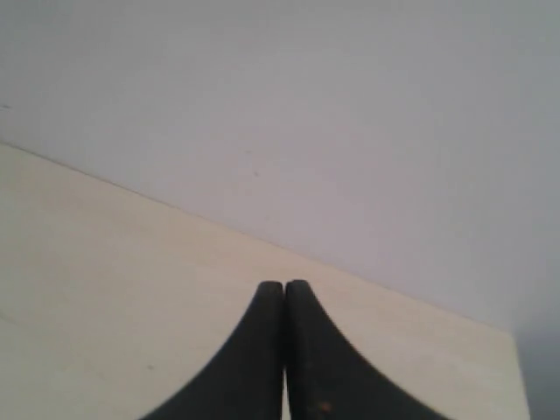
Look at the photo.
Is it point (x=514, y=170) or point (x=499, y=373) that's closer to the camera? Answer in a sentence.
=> Point (x=514, y=170) is closer.
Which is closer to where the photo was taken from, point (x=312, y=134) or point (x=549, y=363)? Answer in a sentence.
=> I'd say point (x=312, y=134).
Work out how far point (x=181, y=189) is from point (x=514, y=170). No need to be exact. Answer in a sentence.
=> That's roughly 268 mm.
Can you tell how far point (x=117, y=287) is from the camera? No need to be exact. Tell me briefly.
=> Close to 342 mm.
